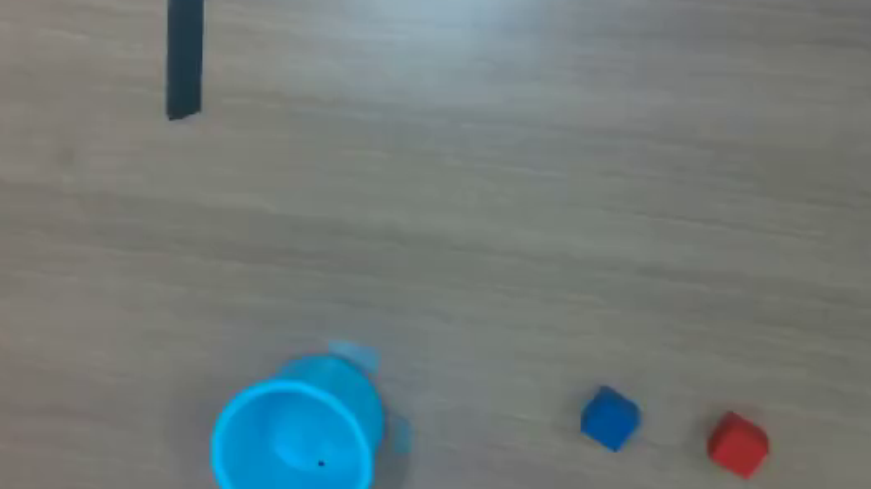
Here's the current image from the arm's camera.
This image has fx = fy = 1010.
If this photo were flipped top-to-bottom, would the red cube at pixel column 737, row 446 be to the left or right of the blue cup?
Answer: right
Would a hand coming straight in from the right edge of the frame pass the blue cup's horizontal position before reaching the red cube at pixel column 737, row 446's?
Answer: no
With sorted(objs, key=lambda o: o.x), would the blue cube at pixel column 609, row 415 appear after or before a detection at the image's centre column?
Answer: after
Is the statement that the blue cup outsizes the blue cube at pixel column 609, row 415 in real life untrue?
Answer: no
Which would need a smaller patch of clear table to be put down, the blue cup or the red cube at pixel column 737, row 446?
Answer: the red cube
